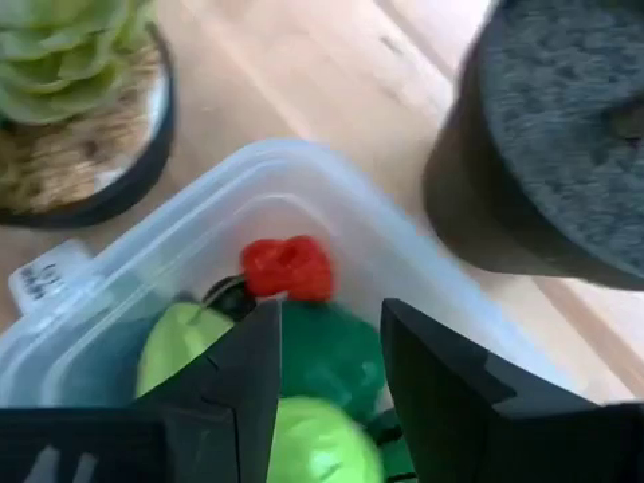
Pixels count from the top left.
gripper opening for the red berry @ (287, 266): 2.2 cm
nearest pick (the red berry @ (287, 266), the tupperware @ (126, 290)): The tupperware
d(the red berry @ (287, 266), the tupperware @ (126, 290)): 6.0 cm
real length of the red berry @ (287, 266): 3.5 cm
